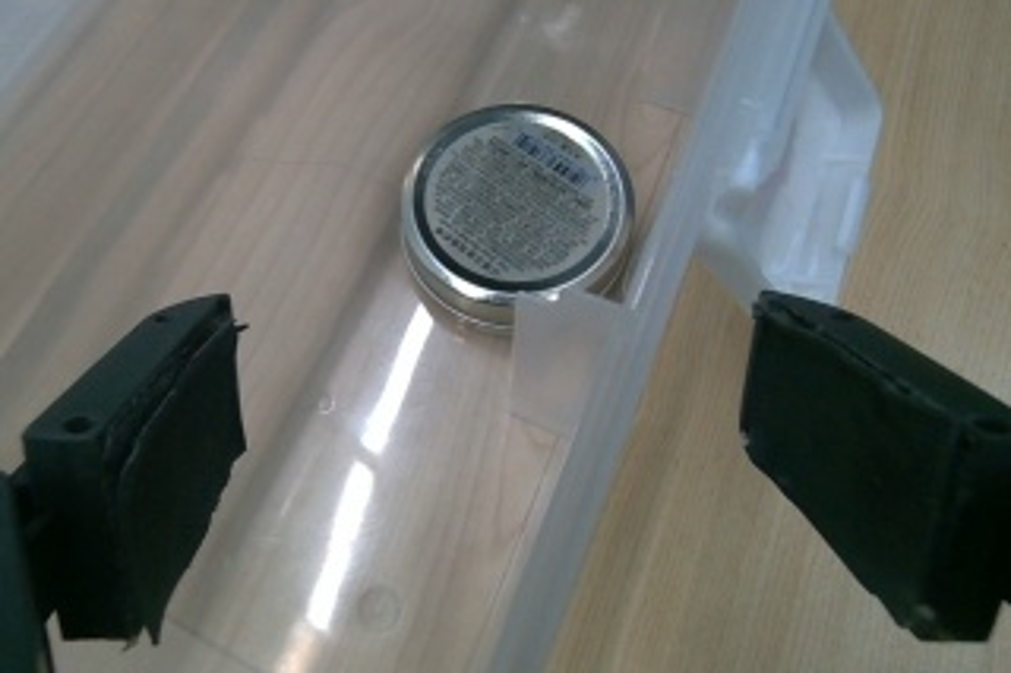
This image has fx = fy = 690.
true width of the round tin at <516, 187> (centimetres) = 6.9
